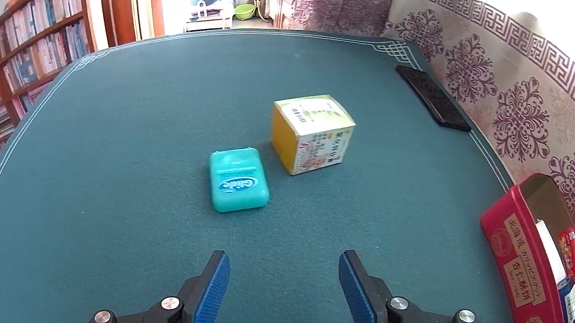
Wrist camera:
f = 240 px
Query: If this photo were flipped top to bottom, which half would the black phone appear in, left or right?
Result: right
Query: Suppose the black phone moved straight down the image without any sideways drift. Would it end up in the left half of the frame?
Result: no
